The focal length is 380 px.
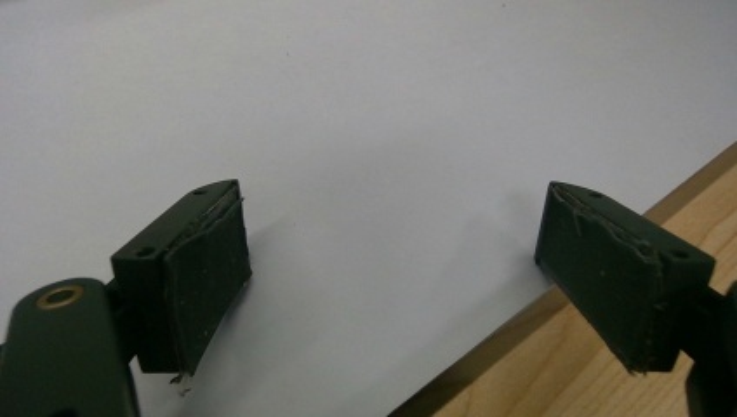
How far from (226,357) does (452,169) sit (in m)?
0.084

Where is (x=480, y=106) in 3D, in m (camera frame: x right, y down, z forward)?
(0.042, -0.038, 0.140)

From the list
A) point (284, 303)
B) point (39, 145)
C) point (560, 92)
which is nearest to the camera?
point (284, 303)

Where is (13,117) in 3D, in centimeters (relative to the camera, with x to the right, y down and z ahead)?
(-11.9, -3.1, 12.5)

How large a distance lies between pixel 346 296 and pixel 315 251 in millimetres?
16

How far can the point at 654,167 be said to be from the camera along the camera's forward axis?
0.413 ft

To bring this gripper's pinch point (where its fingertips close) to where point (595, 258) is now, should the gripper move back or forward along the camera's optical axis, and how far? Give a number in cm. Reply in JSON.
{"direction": "back", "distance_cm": 3.3}

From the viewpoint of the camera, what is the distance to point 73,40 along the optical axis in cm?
15.9

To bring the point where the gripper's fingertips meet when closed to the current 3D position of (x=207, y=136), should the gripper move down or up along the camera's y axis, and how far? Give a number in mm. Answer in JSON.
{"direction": "up", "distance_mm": 20}

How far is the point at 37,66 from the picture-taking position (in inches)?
5.81

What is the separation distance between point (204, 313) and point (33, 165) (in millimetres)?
87

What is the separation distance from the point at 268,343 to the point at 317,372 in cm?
1.4

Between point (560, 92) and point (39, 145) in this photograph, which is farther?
point (560, 92)

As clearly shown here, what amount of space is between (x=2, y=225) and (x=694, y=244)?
217 mm

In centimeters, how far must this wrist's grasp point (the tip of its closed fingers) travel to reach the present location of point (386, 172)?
1.5

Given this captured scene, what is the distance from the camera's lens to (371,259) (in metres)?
0.105

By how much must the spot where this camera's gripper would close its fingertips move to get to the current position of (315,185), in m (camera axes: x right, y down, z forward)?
(-0.021, -0.003, 0.011)

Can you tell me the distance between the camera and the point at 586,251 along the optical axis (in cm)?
7.7

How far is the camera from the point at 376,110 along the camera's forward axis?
13.7 centimetres

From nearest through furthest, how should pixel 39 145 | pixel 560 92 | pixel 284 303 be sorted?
pixel 284 303, pixel 39 145, pixel 560 92

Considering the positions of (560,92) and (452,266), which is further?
(560,92)

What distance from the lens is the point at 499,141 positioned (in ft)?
0.427

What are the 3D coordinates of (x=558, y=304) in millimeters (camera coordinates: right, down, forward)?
(58, 30, 116)

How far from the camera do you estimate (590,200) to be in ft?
0.262

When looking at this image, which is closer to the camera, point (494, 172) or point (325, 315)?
point (325, 315)

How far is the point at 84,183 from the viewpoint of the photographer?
0.111 metres

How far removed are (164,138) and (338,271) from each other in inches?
3.06
